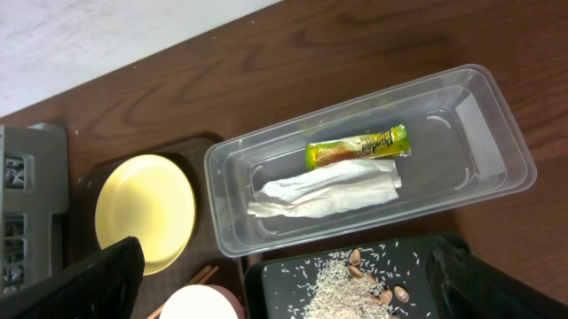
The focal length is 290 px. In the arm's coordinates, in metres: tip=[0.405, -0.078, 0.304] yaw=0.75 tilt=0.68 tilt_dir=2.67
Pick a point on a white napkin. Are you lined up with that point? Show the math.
White napkin: pixel (353, 184)
Where the gripper would land if it went straight down: (342, 229)
Offset right in the picture ≈ 0.016 m
Offset up in the picture ≈ 0.054 m
Picture right, in the arm's axes = (cos(yaw), sin(yaw)) = (cos(0.75), sin(0.75)) = (0.732, 0.682)
Picture up, in the arm's axes = (-sin(yaw), cos(yaw)) = (-0.682, 0.732)
Move = offset right × picture right + offset up × picture up = 0.016 × (0.732, 0.682) + 0.054 × (-0.682, 0.732) = (-0.025, 0.050) m
Goal = tip + move = (0.405, -0.078) + (-0.025, 0.050) = (0.380, -0.028) m
Distance to move = √((-0.025)² + 0.050²) = 0.056 m
Lined up (within 0.02 m)? 0.056 ≥ 0.02, so no
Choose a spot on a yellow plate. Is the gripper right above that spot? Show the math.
Yellow plate: pixel (146, 202)
Where the gripper would land if it went straight down: (342, 229)
Offset right in the picture ≈ -0.316 m
Offset up in the picture ≈ 0.036 m
Picture right, in the arm's axes = (cos(yaw), sin(yaw)) = (cos(0.75), sin(0.75)) = (0.732, 0.682)
Picture up, in the arm's axes = (-sin(yaw), cos(yaw)) = (-0.682, 0.732)
Move = offset right × picture right + offset up × picture up = -0.316 × (0.732, 0.682) + 0.036 × (-0.682, 0.732) = (-0.256, -0.189) m
Goal = tip + move = (0.405, -0.078) + (-0.256, -0.189) = (0.149, -0.267) m
Distance to move = √((-0.256)² + (-0.189)²) = 0.318 m
Lined up (within 0.02 m)? 0.318 ≥ 0.02, so no
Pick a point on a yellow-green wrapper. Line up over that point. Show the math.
Yellow-green wrapper: pixel (367, 146)
Where the gripper would land if it went straight down: (342, 229)
Offset right in the picture ≈ 0.036 m
Offset up in the picture ≈ 0.103 m
Picture right, in the arm's axes = (cos(yaw), sin(yaw)) = (cos(0.75), sin(0.75)) = (0.732, 0.682)
Picture up, in the arm's axes = (-sin(yaw), cos(yaw)) = (-0.682, 0.732)
Move = offset right × picture right + offset up × picture up = 0.036 × (0.732, 0.682) + 0.103 × (-0.682, 0.732) = (-0.044, 0.100) m
Goal = tip + move = (0.405, -0.078) + (-0.044, 0.100) = (0.361, 0.022) m
Distance to move = √((-0.044)² + 0.100²) = 0.109 m
Lined up before the move (within 0.02 m)? 0.109 ≥ 0.02, so no
